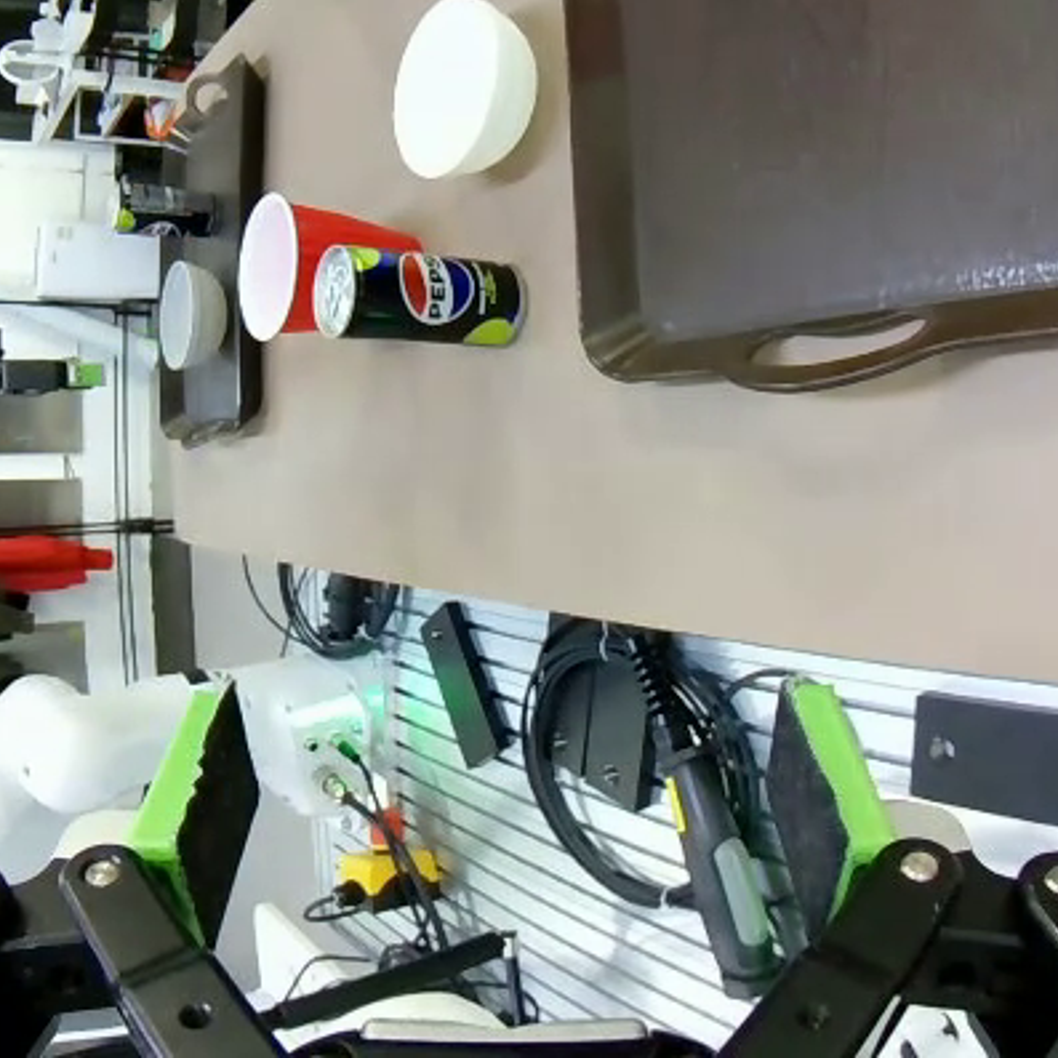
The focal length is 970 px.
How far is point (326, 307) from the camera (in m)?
0.53
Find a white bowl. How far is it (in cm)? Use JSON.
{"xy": [470, 70], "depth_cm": 52.8}
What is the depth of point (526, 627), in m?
0.82
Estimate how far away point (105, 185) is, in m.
3.65
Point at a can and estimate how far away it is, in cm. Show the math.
Position in the image: (411, 297)
Endpoints: (315, 290), (522, 301)
Span in the image = √((522 − 315)² + (301 − 290)²) = 207 px
Real span ≈ 12.2 cm
Depth = focal length × real span ÷ span in the image = 970 × 12.2 ÷ 207 = 57.2 cm
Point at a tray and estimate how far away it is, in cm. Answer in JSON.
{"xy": [854, 118], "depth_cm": 37.1}
